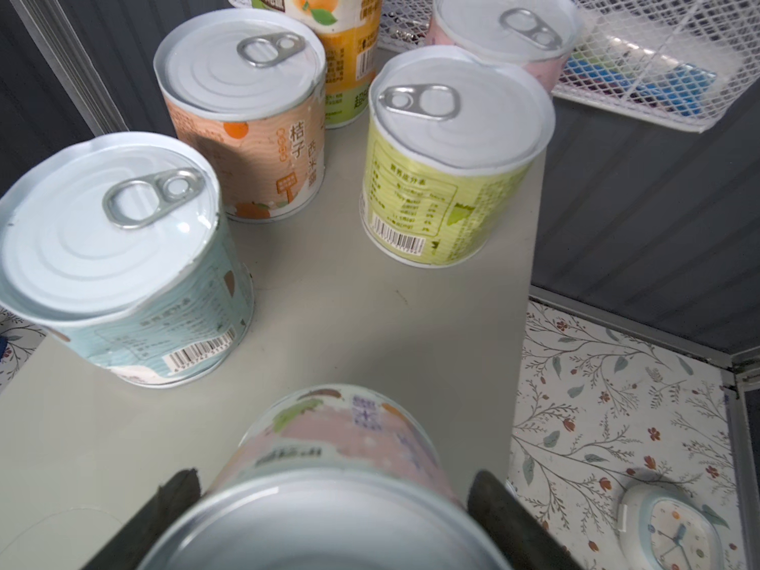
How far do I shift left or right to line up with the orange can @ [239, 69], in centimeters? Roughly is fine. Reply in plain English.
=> In the left-right direction, the orange can @ [239, 69] is displaced from the claw by 4 cm left.
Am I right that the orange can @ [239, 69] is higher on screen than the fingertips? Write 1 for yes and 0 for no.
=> 1.
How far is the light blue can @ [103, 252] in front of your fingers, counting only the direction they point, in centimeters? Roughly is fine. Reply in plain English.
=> Along where the gripper points, the separation between its tips and the light blue can @ [103, 252] is 4 cm.
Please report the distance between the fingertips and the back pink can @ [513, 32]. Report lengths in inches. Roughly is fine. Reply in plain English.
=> The gap from the gripper tips to the back pink can @ [513, 32] is around 8 in.
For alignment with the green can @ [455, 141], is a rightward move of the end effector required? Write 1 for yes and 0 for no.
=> 1
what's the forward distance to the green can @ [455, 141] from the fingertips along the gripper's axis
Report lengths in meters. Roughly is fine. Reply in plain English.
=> Ignoring sideways offset, the green can @ [455, 141] is ahead of the fingertips along the approach axis by 0.08 m.
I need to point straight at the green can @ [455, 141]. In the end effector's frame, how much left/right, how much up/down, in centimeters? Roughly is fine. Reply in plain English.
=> The alignment correction needed for the green can @ [455, 141] in the gripper's own frame is 5 cm right and 8 cm up.
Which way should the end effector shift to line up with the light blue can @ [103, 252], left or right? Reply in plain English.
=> In the photo, the light blue can @ [103, 252] is found to the left of the gripper.
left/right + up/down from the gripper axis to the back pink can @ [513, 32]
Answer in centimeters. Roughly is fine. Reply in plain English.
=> To line the gripper up with the back pink can @ [513, 32] in its own frame, it should move 9 cm right and 12 cm up.
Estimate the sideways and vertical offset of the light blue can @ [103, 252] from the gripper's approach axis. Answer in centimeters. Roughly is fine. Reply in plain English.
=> Aligning the claw with the light blue can @ [103, 252] in the gripper's own frame takes 7 cm left and 5 cm up.
